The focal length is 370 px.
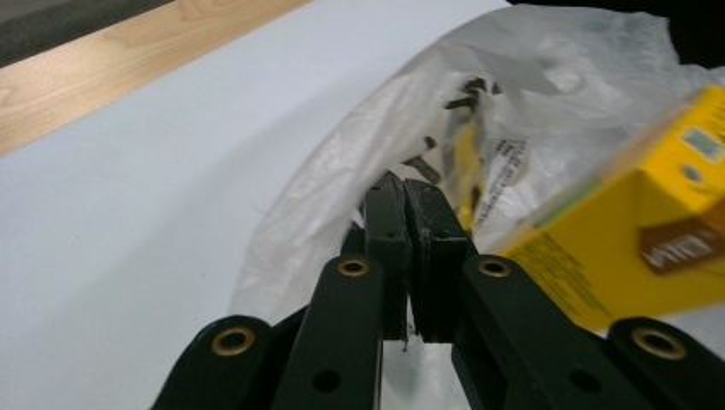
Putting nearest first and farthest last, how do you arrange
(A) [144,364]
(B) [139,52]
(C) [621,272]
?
(C) [621,272]
(A) [144,364]
(B) [139,52]

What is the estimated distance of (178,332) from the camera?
0.487ft

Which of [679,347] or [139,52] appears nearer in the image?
[679,347]

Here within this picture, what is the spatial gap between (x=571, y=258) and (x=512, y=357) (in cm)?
8.2

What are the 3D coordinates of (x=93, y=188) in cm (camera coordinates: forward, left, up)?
(17.0, 12.4, 0.8)

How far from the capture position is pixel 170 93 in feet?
0.671

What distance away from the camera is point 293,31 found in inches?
9.82

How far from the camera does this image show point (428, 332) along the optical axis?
8.3 cm

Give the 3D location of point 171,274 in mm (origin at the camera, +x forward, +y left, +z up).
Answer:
(159, 82, -30)

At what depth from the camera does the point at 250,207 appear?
181mm

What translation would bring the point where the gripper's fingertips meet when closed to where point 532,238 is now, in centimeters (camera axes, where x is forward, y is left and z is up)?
(1.8, -5.0, -1.0)

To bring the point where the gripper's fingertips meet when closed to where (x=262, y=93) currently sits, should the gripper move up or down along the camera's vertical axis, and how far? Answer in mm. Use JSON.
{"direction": "up", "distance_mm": 68}

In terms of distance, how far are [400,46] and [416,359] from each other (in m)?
0.207

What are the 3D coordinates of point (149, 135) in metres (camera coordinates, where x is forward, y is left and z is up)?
(0.189, 0.109, 0.036)

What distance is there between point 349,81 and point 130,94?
124mm

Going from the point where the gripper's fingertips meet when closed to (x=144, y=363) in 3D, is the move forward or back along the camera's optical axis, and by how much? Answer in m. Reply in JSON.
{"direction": "forward", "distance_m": 0.030}

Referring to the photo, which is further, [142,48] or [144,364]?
[142,48]

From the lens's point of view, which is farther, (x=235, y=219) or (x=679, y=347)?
(x=235, y=219)

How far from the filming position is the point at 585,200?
0.108 meters

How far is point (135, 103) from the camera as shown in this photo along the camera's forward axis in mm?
197

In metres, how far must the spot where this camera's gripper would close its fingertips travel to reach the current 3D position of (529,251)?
0.056

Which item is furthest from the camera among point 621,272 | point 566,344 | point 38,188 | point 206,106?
point 206,106

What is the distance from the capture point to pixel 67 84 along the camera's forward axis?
216 millimetres

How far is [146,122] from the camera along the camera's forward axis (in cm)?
19.3

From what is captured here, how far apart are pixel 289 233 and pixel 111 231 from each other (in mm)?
82

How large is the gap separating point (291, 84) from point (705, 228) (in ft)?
0.663

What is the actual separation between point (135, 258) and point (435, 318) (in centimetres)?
13.7
